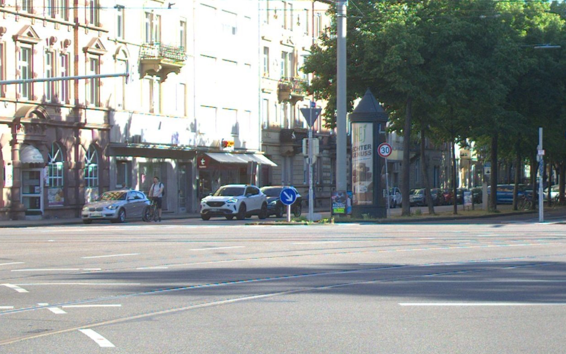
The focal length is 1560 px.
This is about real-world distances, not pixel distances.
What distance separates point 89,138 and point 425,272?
175 feet

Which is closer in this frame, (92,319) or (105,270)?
(92,319)

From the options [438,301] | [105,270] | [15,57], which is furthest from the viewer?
[15,57]

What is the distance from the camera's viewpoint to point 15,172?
67554 millimetres

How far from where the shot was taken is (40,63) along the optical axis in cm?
6987

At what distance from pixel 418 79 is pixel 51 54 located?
54.2 ft

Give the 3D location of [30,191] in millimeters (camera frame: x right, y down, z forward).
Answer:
(-10989, 653, 68170)

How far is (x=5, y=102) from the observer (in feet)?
218

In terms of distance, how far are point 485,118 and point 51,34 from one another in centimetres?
2298

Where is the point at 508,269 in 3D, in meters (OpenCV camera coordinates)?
(3.30, 1.34, 22.59)

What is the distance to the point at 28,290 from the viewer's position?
18548mm

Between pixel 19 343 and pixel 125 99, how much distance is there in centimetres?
6467

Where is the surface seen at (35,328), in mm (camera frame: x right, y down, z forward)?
(-2260, 1375, 14303)

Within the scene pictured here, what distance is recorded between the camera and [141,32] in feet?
260

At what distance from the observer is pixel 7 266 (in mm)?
23956

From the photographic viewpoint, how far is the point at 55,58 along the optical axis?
232 ft

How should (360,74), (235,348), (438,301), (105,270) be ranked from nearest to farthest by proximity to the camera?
1. (235,348)
2. (438,301)
3. (105,270)
4. (360,74)

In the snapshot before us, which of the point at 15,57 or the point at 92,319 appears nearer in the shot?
the point at 92,319

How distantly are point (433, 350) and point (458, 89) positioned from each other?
184 ft

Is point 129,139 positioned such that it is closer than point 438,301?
No

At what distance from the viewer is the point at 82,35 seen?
73249mm

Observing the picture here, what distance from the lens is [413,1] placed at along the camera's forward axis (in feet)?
230

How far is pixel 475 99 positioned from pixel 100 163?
18227 millimetres
